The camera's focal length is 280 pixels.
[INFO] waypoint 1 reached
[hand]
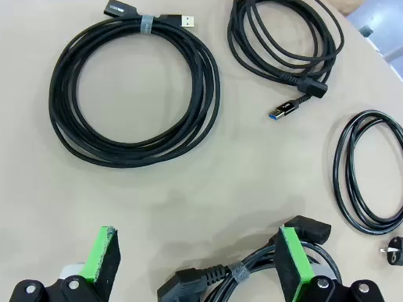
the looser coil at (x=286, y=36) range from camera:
30.2 centimeters
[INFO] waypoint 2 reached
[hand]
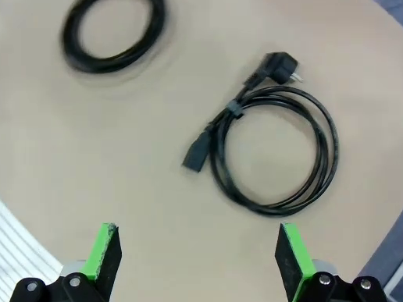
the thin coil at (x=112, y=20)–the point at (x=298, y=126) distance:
29.2 centimeters
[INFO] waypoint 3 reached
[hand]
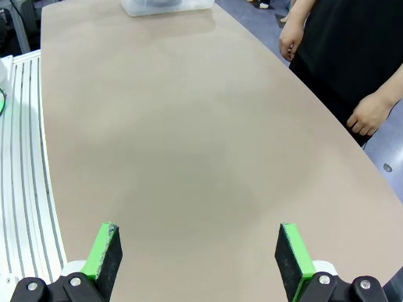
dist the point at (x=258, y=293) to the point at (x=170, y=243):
14.6 centimeters
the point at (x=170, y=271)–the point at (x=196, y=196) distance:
12.7 centimeters
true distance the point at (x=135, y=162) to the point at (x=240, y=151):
18.8 centimeters
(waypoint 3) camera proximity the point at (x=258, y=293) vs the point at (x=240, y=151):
the point at (x=258, y=293)
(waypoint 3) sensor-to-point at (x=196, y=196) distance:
43.8 centimeters
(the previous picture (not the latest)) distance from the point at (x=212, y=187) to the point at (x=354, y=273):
23.8 centimeters
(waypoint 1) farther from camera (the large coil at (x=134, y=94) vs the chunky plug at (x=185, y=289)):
the large coil
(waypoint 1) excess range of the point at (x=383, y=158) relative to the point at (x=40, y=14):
6.8 centimeters
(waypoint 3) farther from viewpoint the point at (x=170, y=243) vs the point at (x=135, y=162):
the point at (x=135, y=162)
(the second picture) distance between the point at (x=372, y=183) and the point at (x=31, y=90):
50.5 centimeters
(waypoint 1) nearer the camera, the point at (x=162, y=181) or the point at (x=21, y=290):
the point at (x=21, y=290)
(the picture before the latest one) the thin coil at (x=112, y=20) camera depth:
35.6 centimeters
